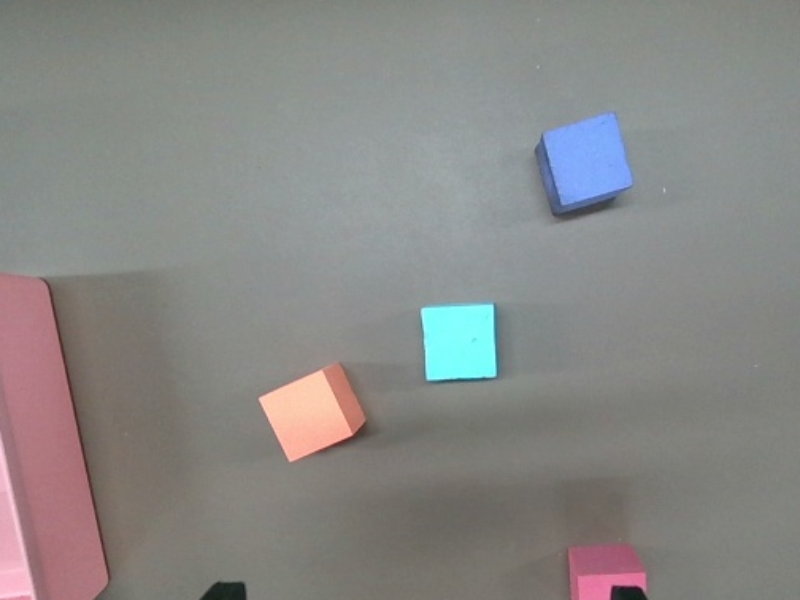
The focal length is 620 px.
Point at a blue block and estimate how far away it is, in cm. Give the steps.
Location: (583, 157)
Opposite edges: (572, 124), (596, 202)
Apparent span = sqrt((596 - 572)^2 + (202 - 124)^2) = 82 px
Real span ≈ 6.2 cm
Distance from the camera = focal length * real span / apparent span = 620 * 6.2 / 82 = 46.9 cm
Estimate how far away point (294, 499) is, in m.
0.579
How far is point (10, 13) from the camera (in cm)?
52.2
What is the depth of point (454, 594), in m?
0.590
